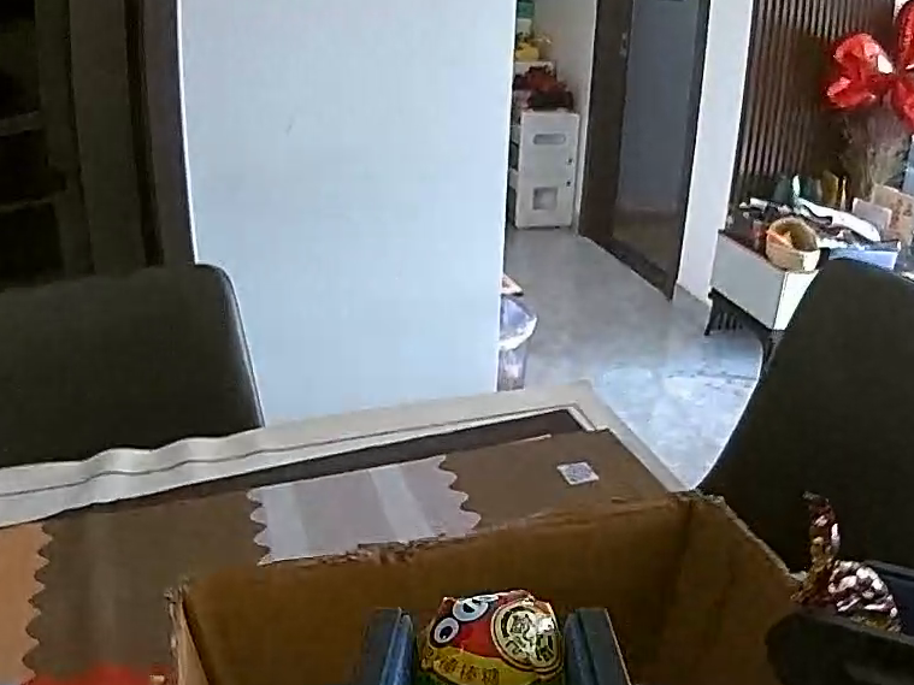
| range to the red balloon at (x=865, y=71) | 2.083 meters |
